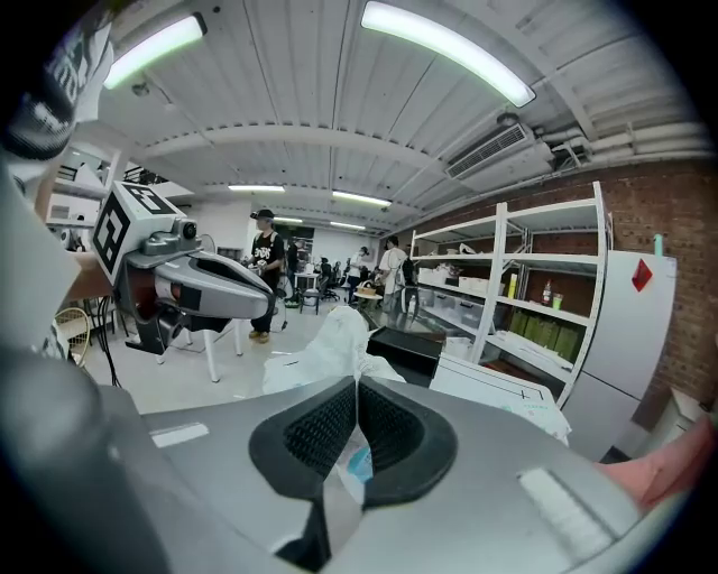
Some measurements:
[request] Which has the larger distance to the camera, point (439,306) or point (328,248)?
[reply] point (328,248)
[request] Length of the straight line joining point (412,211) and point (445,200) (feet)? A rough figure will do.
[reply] 3
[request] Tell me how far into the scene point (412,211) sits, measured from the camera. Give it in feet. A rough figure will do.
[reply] 14
